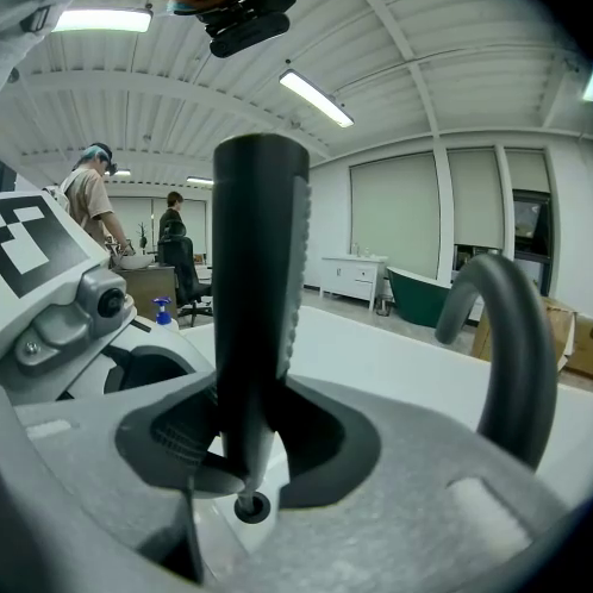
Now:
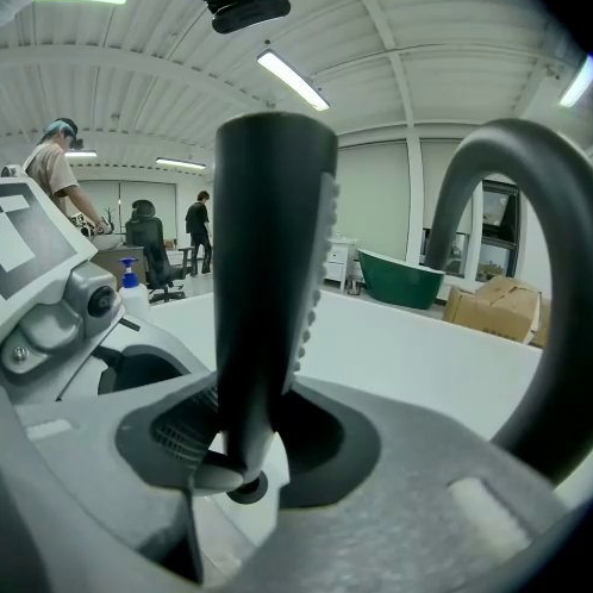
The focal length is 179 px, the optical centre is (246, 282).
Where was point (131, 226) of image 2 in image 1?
[163, 245]
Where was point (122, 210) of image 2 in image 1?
[154, 225]
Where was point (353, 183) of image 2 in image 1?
[381, 199]
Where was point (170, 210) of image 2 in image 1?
[200, 226]
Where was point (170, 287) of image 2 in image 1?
[198, 303]
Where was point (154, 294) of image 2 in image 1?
[182, 309]
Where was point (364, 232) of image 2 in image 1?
[395, 250]
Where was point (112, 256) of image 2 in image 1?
[144, 275]
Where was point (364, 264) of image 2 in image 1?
[394, 283]
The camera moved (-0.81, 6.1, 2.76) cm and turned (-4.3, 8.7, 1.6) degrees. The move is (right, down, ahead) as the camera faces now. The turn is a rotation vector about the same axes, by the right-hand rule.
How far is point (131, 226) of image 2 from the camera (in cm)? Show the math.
Same point in image 1: (163, 245)
Lens distortion: too large to triangulate
Estimated depth ~ 157.7 cm
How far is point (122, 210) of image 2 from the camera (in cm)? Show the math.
Same point in image 1: (154, 225)
Lens distortion: too large to triangulate
Estimated depth ~ 420.7 cm
